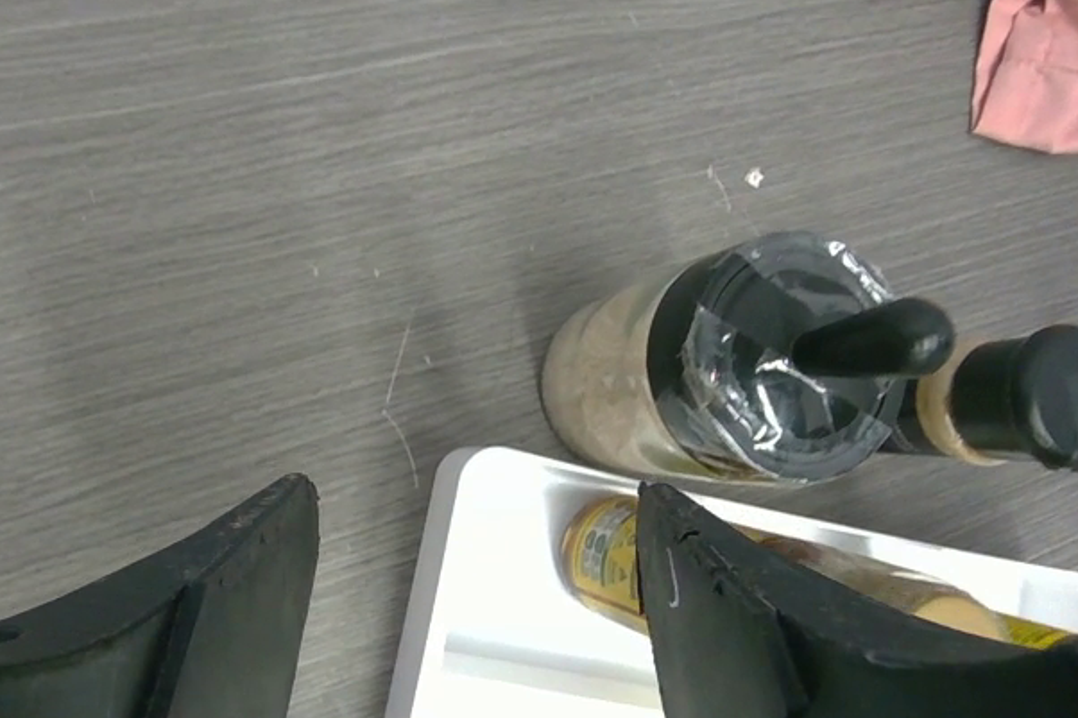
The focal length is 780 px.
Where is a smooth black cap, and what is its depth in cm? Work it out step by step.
Position in the image: (1037, 385)
Edges: (1039, 330), (1039, 461)
Size in the image = 461 - 330 = 131 px
Physical size ≈ 3.7 cm
Depth = focal length * physical size / size in the image = 780 * 3.7 / 131 = 22.0 cm
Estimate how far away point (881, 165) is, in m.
0.329
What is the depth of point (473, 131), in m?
0.283
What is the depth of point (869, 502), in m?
0.319
